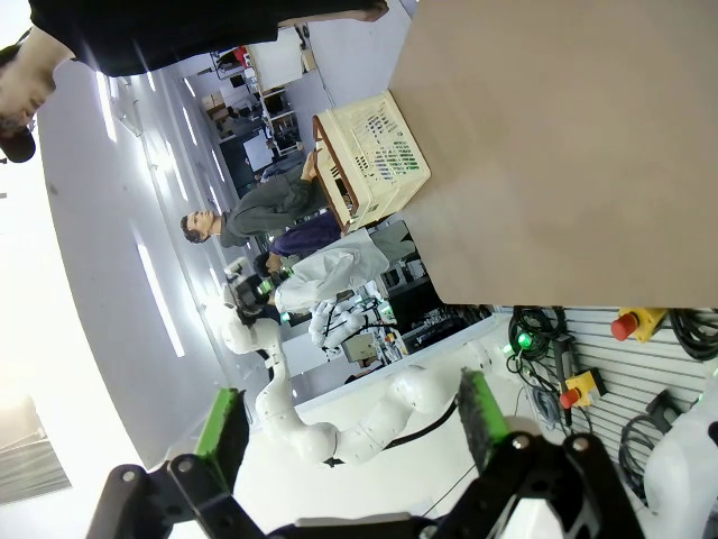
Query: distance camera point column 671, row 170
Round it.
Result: approx. 32cm
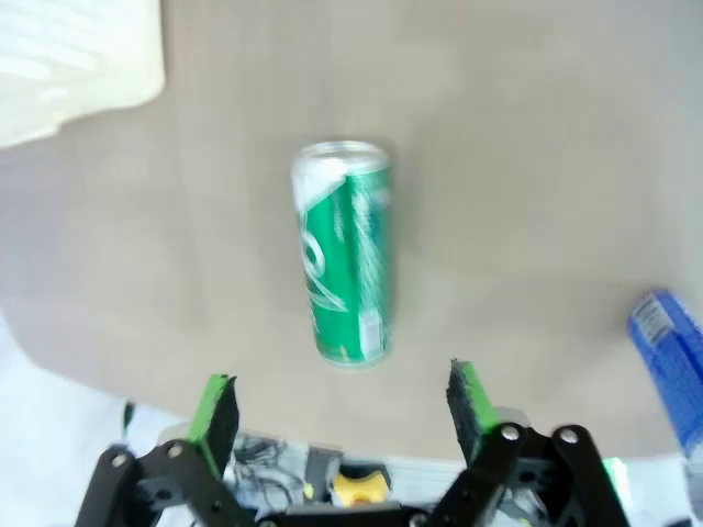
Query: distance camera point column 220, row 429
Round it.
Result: approx. 11cm
